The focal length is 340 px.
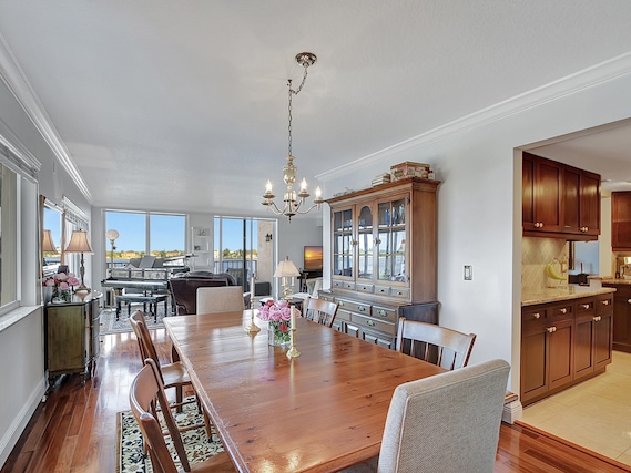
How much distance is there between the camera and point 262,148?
3796 mm

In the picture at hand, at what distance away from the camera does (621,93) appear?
210 cm

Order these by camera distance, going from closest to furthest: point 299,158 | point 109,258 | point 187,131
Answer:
1. point 187,131
2. point 299,158
3. point 109,258

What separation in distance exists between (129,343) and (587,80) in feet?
18.7

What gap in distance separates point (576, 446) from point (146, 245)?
8639mm

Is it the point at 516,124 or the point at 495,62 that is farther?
the point at 516,124

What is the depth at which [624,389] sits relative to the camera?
333cm

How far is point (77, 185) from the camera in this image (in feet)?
17.5

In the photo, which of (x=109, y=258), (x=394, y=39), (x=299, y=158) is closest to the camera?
(x=394, y=39)

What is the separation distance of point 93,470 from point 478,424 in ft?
7.43

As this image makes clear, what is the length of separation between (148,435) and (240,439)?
1.01 ft

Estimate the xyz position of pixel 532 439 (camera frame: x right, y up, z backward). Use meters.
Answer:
(1.52, -1.42, -2.42)

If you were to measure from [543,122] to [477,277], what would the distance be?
129 centimetres

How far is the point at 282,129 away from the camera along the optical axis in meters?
3.19

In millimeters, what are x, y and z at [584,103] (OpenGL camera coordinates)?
(1759, 869, -2264)

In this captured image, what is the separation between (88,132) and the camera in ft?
10.7

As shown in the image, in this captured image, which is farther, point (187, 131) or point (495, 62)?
point (187, 131)

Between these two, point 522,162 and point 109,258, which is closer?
point 522,162

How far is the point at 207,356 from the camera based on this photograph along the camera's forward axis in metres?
1.80

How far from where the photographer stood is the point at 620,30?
178 cm

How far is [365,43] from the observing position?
189cm

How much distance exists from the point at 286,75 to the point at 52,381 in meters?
3.65

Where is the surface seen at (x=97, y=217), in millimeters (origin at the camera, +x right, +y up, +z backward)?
(-5099, 438, -7858)
